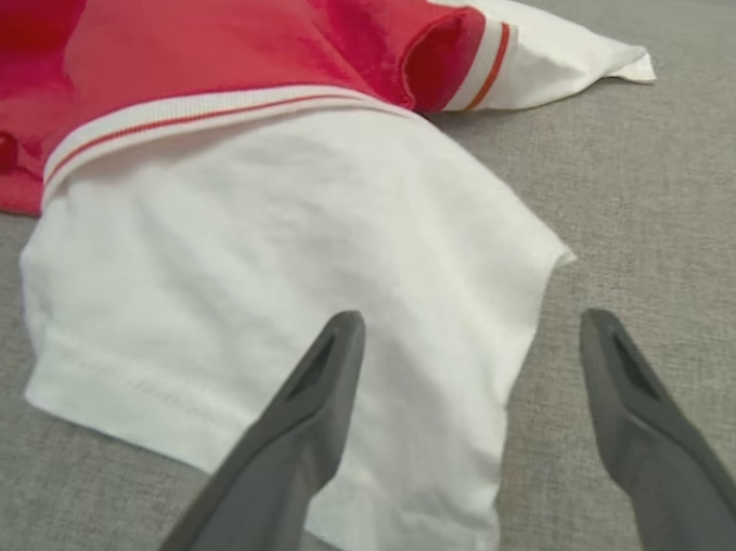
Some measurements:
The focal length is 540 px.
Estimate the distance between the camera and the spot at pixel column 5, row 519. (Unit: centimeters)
The depth is 13.4 cm.
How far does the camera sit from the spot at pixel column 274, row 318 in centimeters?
I'd estimate 12.9 cm.
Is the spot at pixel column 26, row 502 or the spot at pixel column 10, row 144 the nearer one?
It looks like the spot at pixel column 26, row 502 is nearer.
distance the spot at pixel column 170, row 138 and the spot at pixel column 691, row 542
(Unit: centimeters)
It's about 14.3 cm.
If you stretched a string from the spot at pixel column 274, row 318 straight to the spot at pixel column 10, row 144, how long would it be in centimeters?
Around 13.0 cm.
